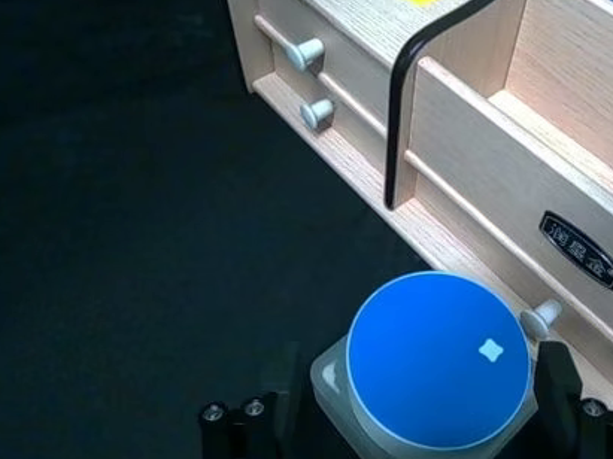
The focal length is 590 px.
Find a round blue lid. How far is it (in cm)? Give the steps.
Location: (436, 349)
Edges: (354, 319), (521, 402)
Size in pixels = √((521 − 354)² + (402 − 319)²) = 186 px
Actual size ≈ 5.2 cm
Distance = focal length × actual size ÷ size in pixels = 590 × 5.2 ÷ 186 = 16.5 cm
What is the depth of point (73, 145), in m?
0.284
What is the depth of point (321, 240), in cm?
25.6
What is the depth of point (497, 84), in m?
0.248
